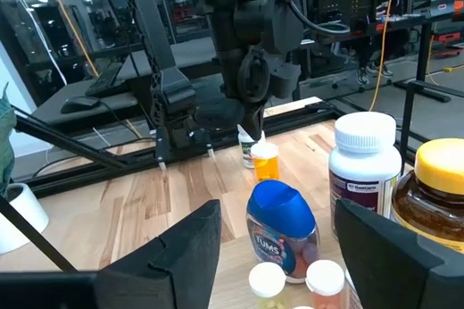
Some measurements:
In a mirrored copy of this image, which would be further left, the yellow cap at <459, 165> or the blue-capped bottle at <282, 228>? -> The yellow cap.
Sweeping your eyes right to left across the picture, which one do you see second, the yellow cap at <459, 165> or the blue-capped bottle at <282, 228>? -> The blue-capped bottle.
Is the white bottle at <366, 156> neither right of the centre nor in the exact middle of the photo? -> No.
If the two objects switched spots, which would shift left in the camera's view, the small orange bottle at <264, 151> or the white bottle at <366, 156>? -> The white bottle.
